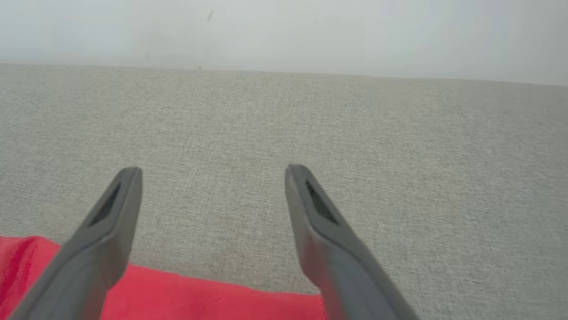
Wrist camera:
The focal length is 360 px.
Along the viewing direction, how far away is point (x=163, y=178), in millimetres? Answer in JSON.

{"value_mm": 283}

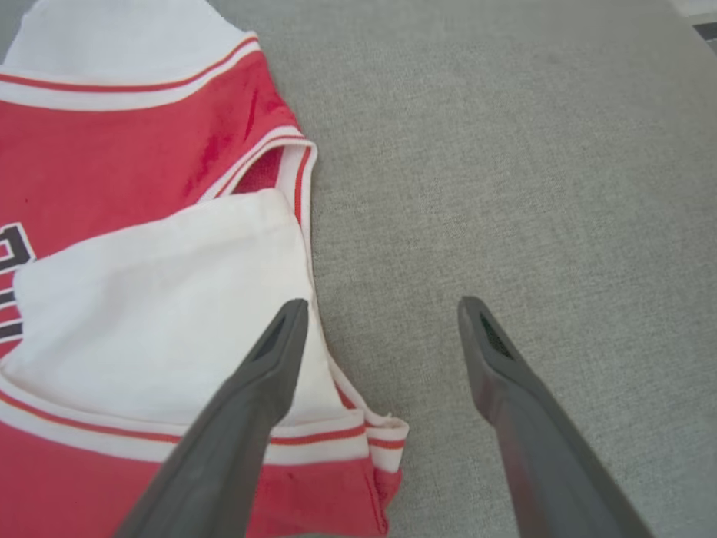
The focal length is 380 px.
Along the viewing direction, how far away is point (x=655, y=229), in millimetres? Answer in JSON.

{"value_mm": 180}

